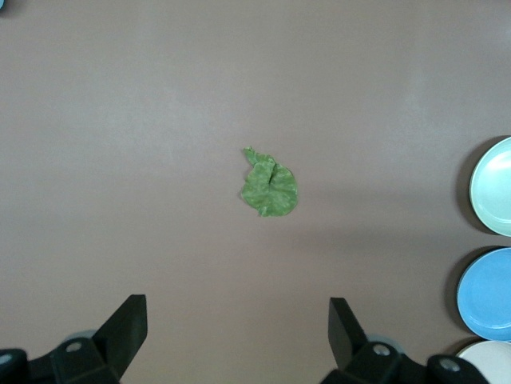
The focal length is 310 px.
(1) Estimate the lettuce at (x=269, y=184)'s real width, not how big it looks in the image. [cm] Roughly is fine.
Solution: 10 cm.
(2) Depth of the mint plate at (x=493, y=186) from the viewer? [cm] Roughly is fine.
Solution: 60 cm.
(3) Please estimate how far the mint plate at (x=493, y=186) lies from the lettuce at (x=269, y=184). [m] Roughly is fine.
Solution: 0.44 m.
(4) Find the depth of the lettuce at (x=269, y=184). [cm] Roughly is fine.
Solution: 60 cm.
